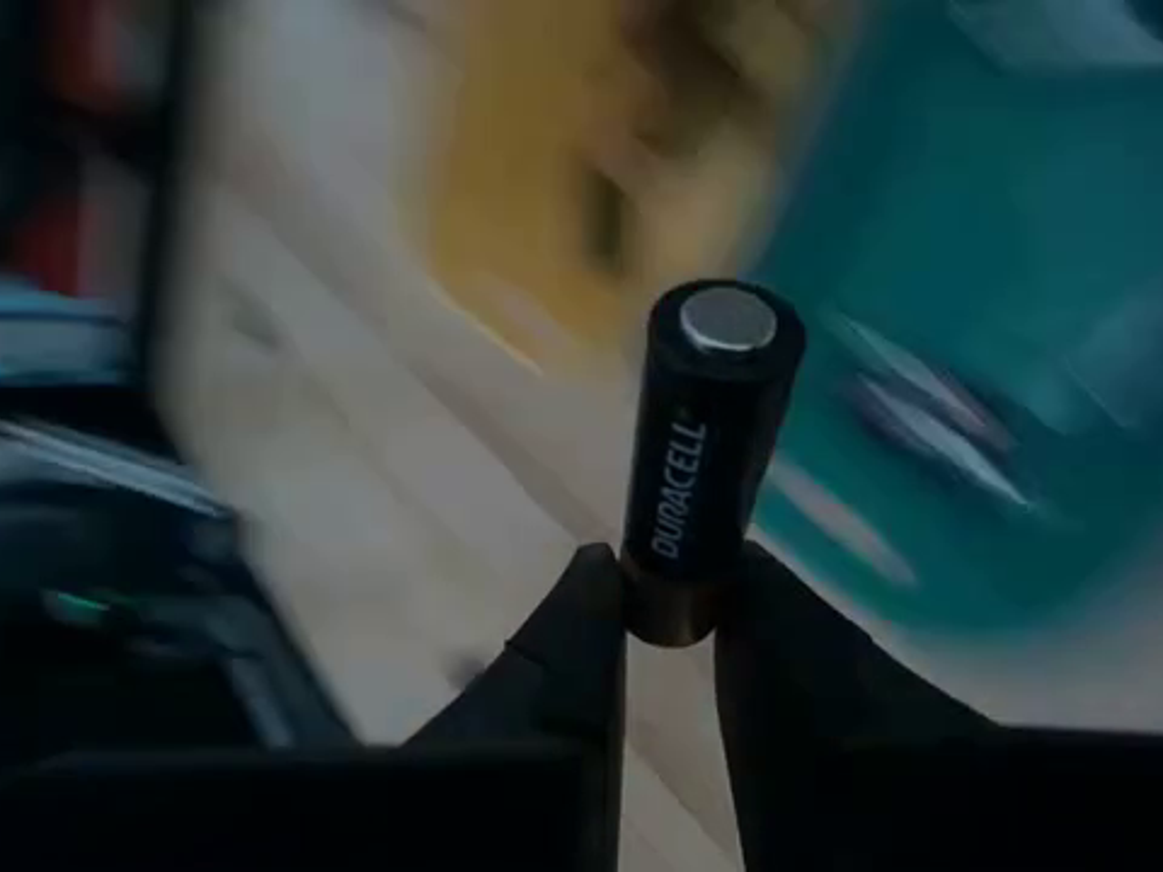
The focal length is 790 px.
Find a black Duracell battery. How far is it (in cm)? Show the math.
Pixel: (701, 456)
Endpoints: (635, 454), (764, 471)
Apparent size = sqrt((764 - 635)^2 + (471 - 454)^2) = 130 px
True size: about 1.3 cm
Distance = focal length * true size / apparent size = 790 * 1.3 / 130 = 7.9 cm
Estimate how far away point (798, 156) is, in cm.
20.5
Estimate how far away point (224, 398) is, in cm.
50.2
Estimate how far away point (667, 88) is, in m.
0.231
